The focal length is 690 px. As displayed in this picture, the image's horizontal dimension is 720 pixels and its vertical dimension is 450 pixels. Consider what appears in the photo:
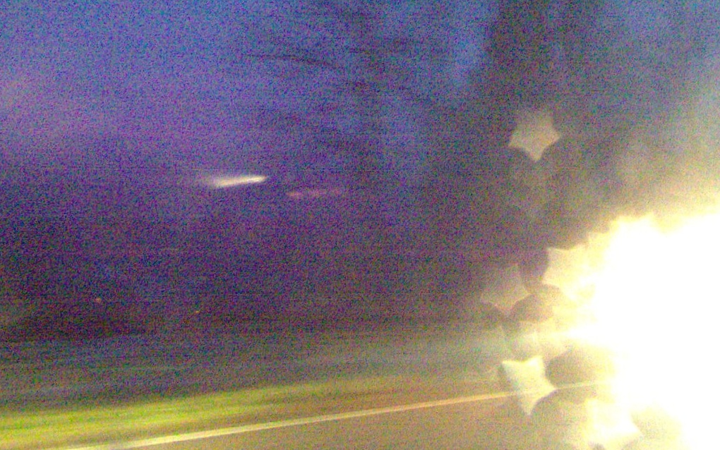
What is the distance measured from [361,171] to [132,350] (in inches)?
348

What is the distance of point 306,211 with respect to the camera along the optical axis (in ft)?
63.0

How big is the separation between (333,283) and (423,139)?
402 cm

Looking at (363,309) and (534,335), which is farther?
(363,309)

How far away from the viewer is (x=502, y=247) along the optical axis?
153ft

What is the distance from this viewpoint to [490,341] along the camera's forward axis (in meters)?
10.5

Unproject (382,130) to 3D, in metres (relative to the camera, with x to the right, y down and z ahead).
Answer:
(0.67, -2.64, 20.19)

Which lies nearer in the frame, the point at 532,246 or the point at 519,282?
the point at 519,282

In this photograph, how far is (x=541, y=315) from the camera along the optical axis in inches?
584

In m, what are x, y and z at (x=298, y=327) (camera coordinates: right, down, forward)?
(-1.14, 1.89, 13.61)

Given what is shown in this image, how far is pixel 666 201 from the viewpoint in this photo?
5032 centimetres

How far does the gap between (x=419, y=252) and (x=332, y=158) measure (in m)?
3.12

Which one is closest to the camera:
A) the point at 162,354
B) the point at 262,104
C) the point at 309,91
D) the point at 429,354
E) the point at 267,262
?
the point at 429,354

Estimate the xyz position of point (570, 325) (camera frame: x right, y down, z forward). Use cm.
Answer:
(387, 178, 1242)

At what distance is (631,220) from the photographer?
1684 inches

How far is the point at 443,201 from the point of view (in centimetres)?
1703

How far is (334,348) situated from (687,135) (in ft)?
160

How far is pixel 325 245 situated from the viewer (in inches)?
667

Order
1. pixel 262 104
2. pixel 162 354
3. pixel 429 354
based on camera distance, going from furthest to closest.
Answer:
pixel 262 104 > pixel 162 354 > pixel 429 354

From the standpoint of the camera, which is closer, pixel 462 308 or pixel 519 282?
pixel 462 308

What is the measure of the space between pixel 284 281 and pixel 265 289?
506 mm

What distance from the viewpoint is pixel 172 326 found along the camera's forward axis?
50.6 feet

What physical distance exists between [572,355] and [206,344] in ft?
20.4
